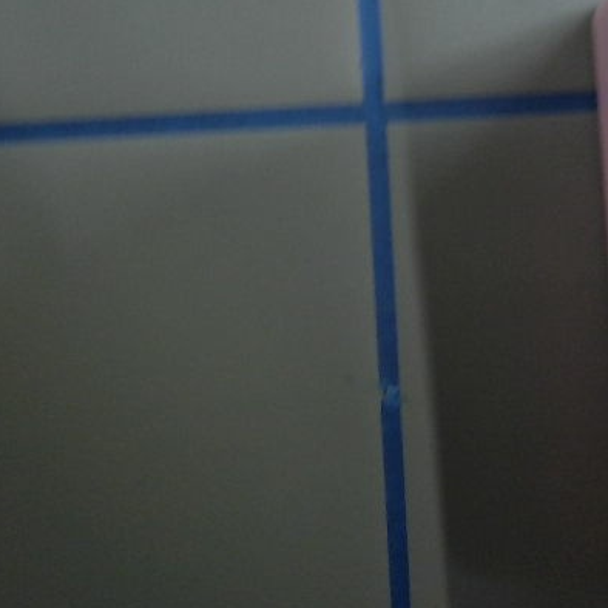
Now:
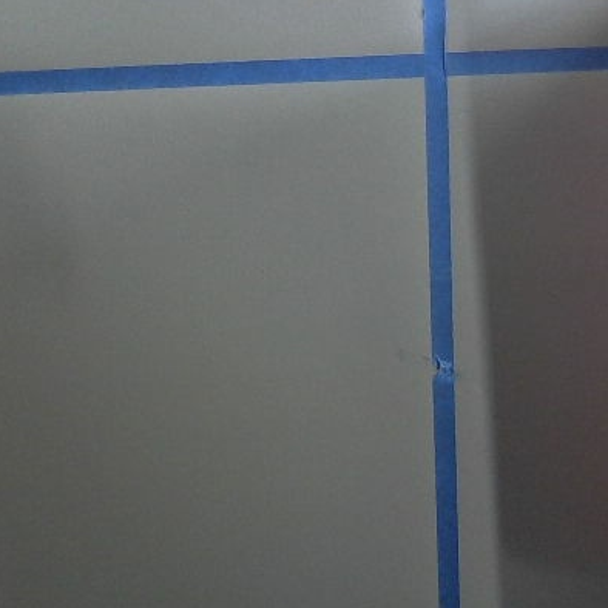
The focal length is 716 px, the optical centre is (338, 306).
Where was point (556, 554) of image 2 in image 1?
[498, 562]
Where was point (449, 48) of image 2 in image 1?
[387, 98]
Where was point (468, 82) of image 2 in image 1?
[406, 129]
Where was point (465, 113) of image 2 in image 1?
[404, 158]
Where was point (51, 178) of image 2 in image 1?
[20, 225]
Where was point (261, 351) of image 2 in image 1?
[221, 381]
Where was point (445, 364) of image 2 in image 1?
[391, 389]
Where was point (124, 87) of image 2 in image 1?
[85, 139]
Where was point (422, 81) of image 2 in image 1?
[362, 128]
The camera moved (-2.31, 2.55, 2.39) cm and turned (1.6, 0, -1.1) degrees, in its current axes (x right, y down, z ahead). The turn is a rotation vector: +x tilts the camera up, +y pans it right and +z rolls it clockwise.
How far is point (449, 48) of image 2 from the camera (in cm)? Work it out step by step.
Same point in image 1: (387, 98)
Lens distortion: small
Corrected for the turn = (387, 98) rotated by (-1.6, 0, 1.1) degrees = (390, 120)
Shift in y = 120 − 48 = 72 px
Pixels from centre = 120 − 306 = -186 px
Depth = (focal length × move down − pixels from centre × move ahead) / shift = (716 × 2.55 − (-186) × 2.39) / 72 = (1825.8 − (-444.54)) / 72 = 2270.34 / 72 = 31.5 cm
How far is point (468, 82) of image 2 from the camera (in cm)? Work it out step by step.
Same point in image 1: (406, 129)
Lens distortion: small
Corrected for the turn = (406, 129) rotated by (-1.6, 0, 1.1) degrees = (409, 151)
Shift in y = 151 − 82 = 69 px
Pixels from centre = 151 − 306 = -155 px
Depth = (focal length × move down − pixels from centre × move ahead) / shift = (716 × 2.55 − (-155) × 2.39) / 69 = (1825.8 − (-370.45)) / 69 = 2196.25 / 69 = 31.8 cm
